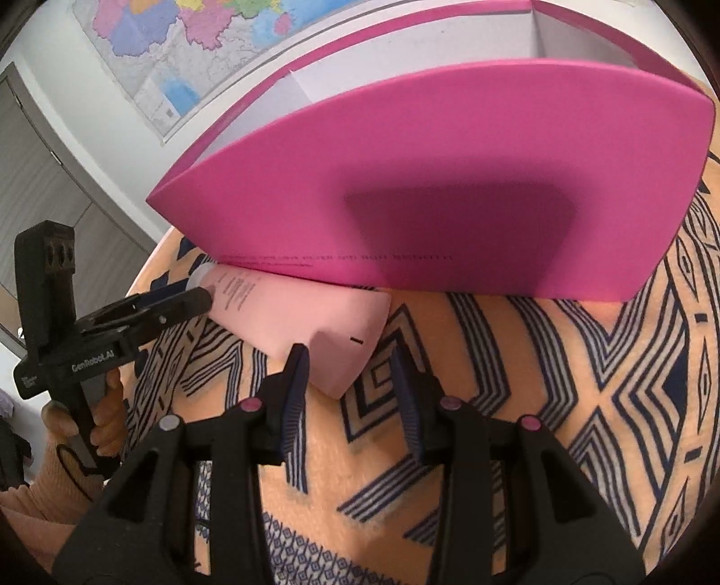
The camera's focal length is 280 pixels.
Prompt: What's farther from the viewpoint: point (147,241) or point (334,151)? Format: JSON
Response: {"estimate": "point (147,241)"}

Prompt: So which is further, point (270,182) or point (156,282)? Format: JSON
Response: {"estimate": "point (156,282)"}

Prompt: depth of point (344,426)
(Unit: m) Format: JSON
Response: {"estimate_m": 0.116}

